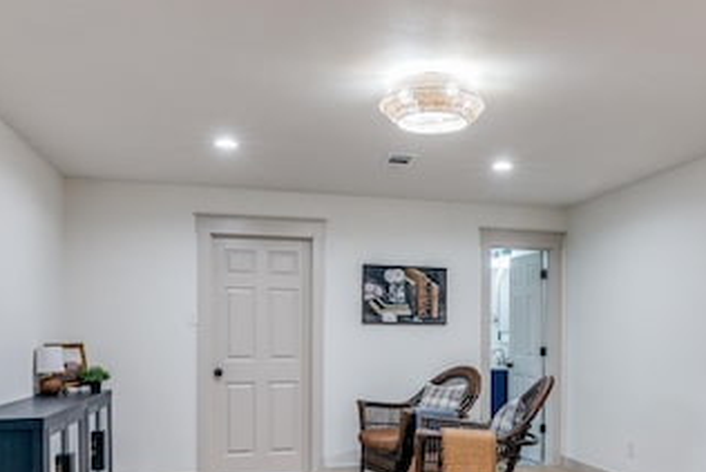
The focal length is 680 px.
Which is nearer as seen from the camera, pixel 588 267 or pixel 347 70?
pixel 347 70

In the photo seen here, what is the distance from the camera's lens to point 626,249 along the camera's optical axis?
5146 millimetres

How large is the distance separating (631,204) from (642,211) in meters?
0.17

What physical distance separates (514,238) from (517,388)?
1520mm

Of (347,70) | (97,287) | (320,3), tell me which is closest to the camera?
(320,3)

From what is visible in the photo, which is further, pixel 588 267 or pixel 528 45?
pixel 588 267

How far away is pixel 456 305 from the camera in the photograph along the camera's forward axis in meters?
5.93

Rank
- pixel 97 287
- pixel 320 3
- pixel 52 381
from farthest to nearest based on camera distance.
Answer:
pixel 97 287, pixel 52 381, pixel 320 3

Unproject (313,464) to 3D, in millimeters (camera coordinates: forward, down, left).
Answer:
(5502, 1896, 312)

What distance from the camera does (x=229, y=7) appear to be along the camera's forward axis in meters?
2.63

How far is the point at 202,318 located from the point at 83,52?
9.20 feet

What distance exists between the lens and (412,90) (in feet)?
10.2

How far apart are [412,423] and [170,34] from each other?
305 centimetres

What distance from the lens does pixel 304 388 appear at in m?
5.64

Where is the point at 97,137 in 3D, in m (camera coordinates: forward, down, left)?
(4.41, -0.56, 1.51)

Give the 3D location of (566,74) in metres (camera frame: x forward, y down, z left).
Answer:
(3.07, -0.72, -0.98)

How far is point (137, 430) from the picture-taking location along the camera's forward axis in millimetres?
5340

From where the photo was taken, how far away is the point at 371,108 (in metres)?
3.63

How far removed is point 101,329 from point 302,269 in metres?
1.60

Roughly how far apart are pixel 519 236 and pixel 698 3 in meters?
3.88

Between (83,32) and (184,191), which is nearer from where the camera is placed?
(83,32)

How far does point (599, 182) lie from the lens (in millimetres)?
5140

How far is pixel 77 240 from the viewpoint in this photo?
18.0ft
